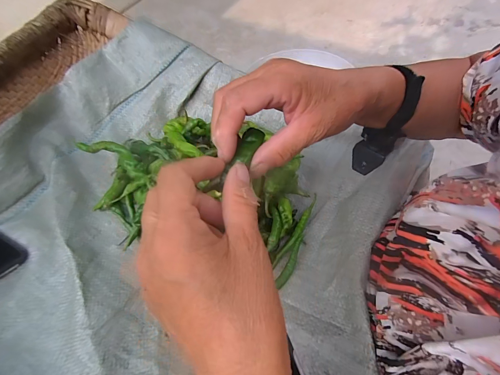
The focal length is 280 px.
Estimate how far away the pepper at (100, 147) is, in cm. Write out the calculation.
Endpoints: (76, 144), (133, 156)
Actual size: about 8.0 cm
Size in the image = sqrt((133 - 76)^2 + (156 - 144)^2) = 58 px
Distance from the camera = focal length * actual size / size in the image = 280 * 8.0 / 58 = 38.6 cm
